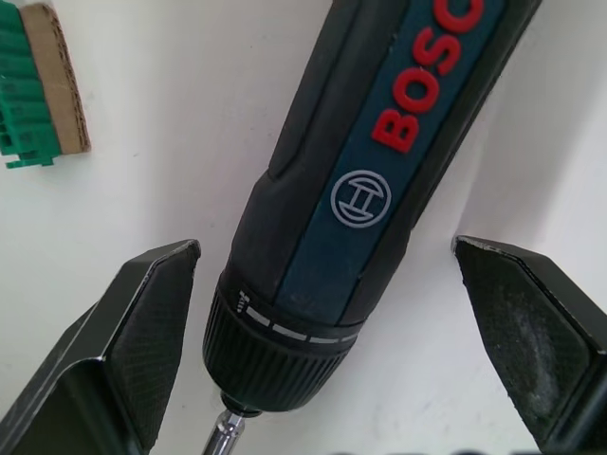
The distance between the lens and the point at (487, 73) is 2.8 in.
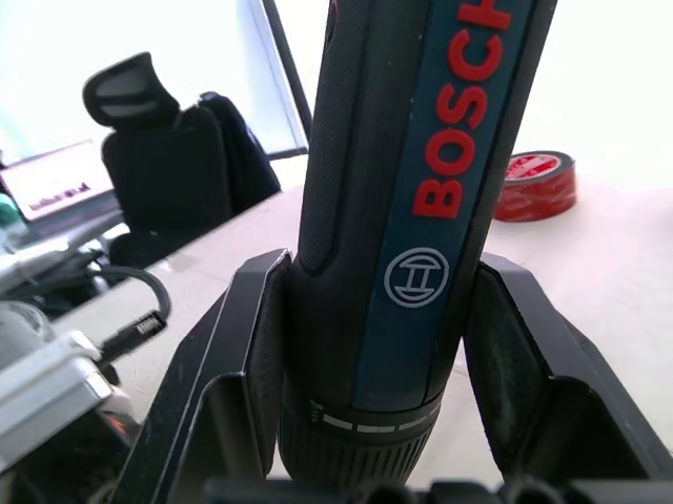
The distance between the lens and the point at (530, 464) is 2.5 in.
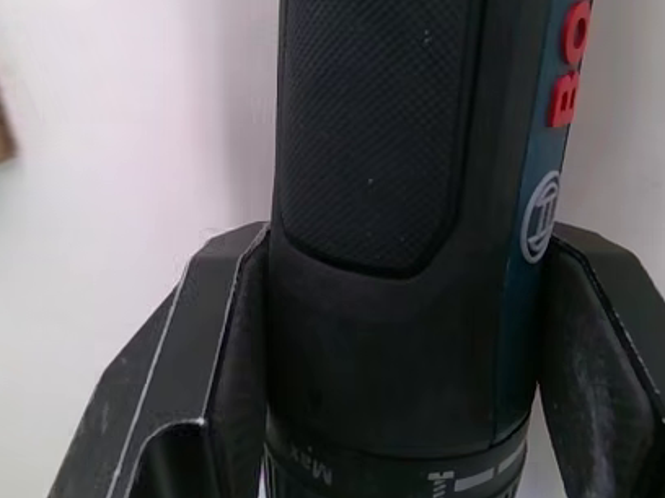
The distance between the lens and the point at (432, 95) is 2.5 in.
